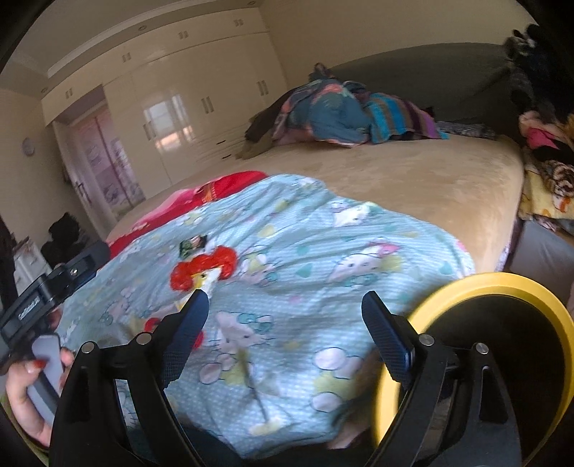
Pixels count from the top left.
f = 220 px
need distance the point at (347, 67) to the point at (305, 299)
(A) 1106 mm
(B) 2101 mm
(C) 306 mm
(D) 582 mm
B
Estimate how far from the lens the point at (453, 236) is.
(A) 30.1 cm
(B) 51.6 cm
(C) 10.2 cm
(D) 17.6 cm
A
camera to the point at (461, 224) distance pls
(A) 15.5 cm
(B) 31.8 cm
B
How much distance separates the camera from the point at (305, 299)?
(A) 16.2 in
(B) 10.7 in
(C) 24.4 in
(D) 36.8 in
B
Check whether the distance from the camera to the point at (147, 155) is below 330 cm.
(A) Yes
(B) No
A
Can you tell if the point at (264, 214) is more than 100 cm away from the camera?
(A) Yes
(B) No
B
